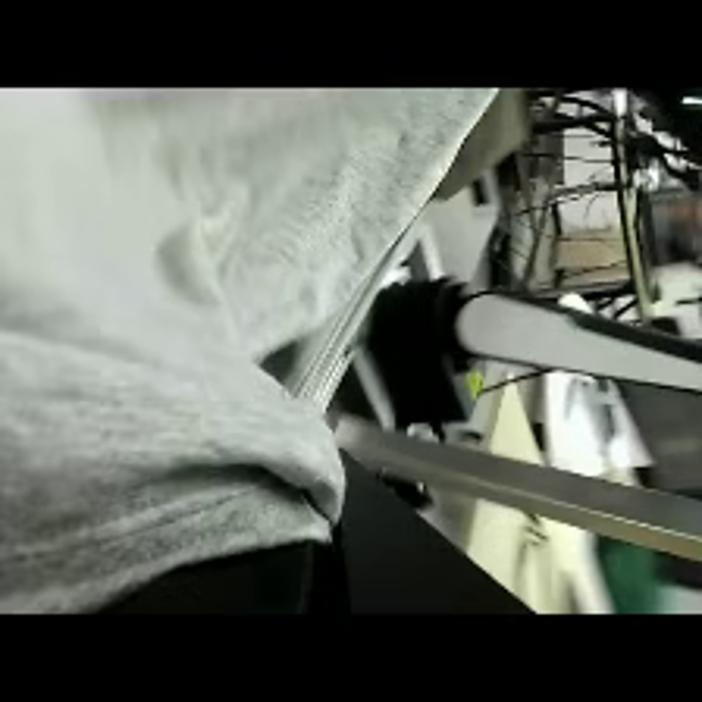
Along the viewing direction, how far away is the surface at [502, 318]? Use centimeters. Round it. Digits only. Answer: 64
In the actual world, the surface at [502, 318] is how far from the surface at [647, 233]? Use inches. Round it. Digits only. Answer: 102
